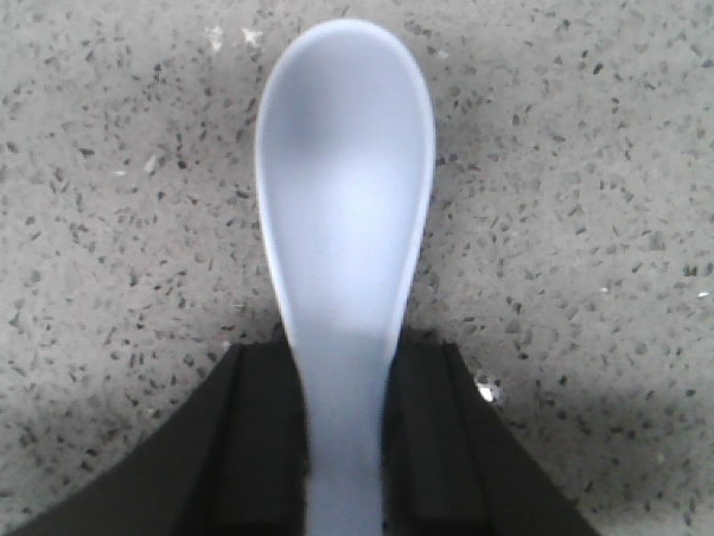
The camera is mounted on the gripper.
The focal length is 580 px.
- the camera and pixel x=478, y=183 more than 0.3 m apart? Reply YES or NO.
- NO
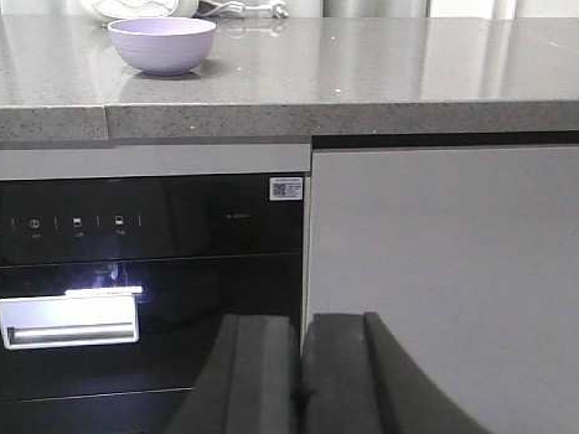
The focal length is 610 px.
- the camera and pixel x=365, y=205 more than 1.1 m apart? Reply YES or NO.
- NO
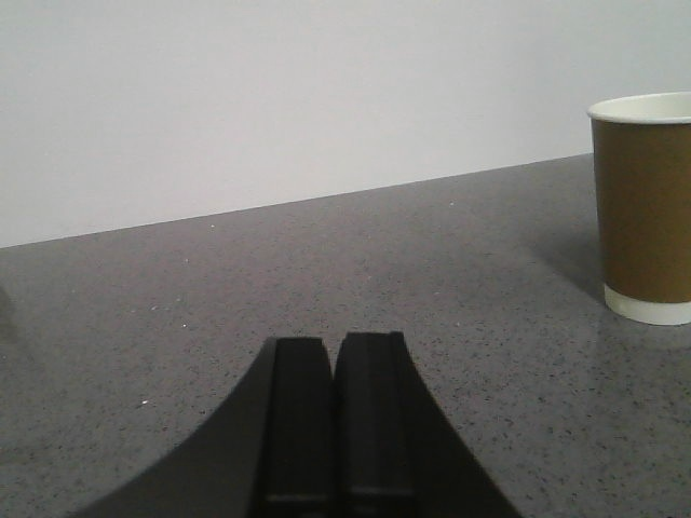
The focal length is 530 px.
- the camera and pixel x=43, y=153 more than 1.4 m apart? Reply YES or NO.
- NO
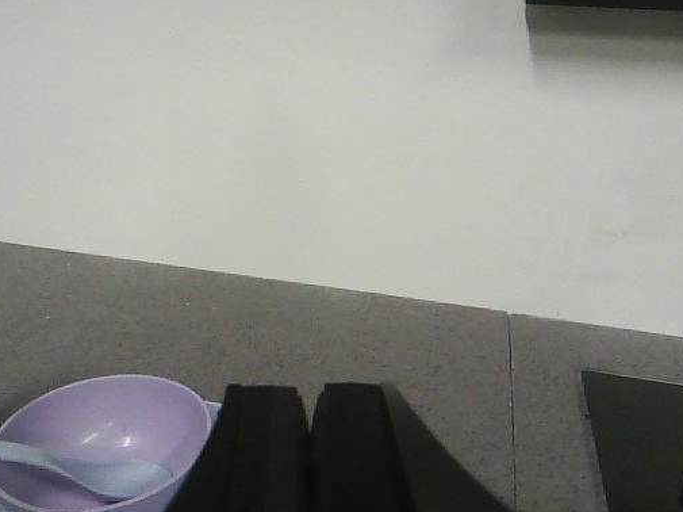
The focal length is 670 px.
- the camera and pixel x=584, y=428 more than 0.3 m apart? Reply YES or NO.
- YES
